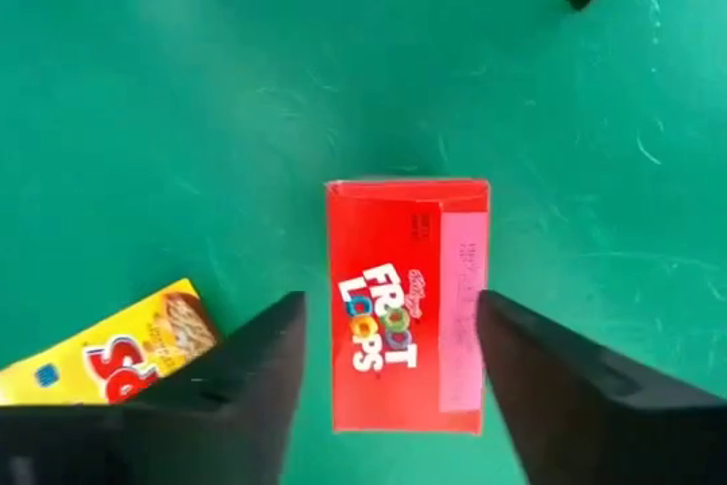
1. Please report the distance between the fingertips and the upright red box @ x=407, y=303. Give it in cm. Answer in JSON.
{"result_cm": 0.7}
